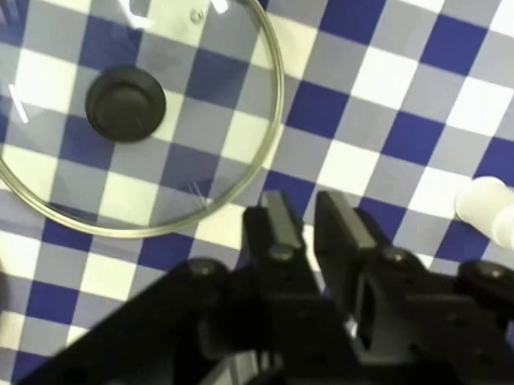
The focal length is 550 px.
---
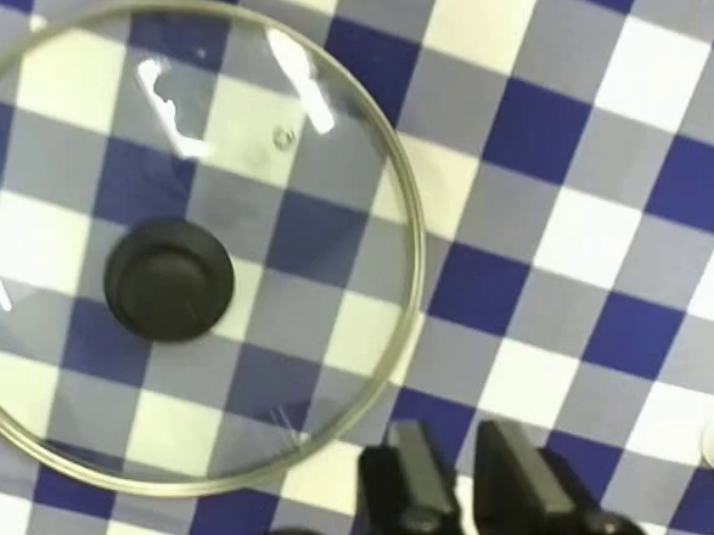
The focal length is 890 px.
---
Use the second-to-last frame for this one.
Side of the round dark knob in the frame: left.
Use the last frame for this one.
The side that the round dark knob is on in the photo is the left.
